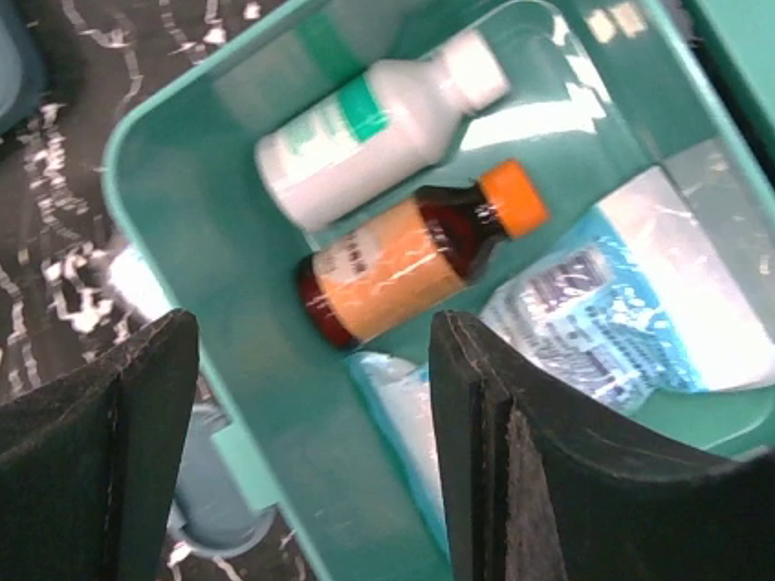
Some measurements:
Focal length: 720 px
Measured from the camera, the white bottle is 10.6in away.
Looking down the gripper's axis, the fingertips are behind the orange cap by 4.1in.
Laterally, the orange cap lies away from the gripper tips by 2.7in right.
